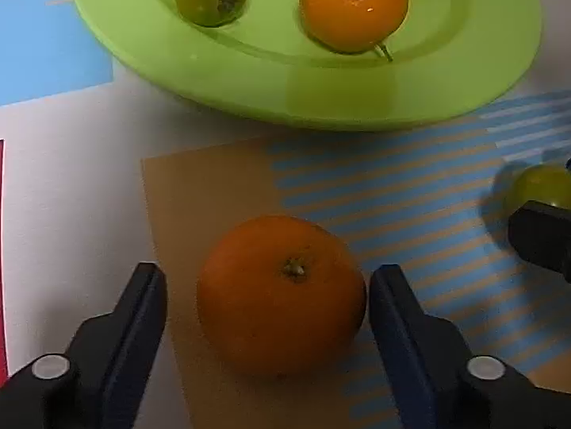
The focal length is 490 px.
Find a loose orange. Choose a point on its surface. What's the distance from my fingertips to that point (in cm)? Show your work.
Where the fingertips would meet: pixel (265, 277), depth ≈ 13.1 cm
Loose orange: pixel (281, 293), depth ≈ 10.3 cm
Ahead = object depth - fingertip depth = 10.3 - 13.1 = -2.8 cm
Right of the fingertips ≈ 0.4 cm
Down from the fingertips ≈ -0.4 cm
Straight-line distance = √(ahead² + right² + down²) = √((-2.8)² + 0.4² + (-0.4)²) = 2.9 cm
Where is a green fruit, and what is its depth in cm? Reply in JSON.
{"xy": [545, 190], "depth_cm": 13.5}
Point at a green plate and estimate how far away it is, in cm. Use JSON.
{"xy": [480, 57], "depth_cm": 17.7}
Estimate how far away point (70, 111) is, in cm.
16.7
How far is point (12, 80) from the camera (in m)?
0.175
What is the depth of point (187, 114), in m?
0.170
